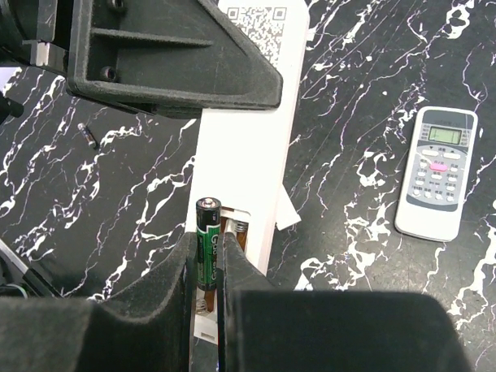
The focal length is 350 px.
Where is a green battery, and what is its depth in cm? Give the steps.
Location: (207, 203)
Opposite edges: (208, 197), (208, 290)
Size in the image = 290 − 197 = 93 px
Real size ≈ 3.8 cm
Depth = focal length × real size / size in the image = 350 × 3.8 / 93 = 14.3 cm
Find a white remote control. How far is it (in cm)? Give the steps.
Location: (440, 153)
Opposite edges: (424, 238), (450, 108)
Size in the image = √((450 − 424)² + (238 − 108)²) = 133 px
Real size ≈ 13.4 cm
Depth = focal length × real size / size in the image = 350 × 13.4 / 133 = 35.3 cm
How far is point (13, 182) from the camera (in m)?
0.526
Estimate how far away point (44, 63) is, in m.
0.137
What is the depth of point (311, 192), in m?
0.388
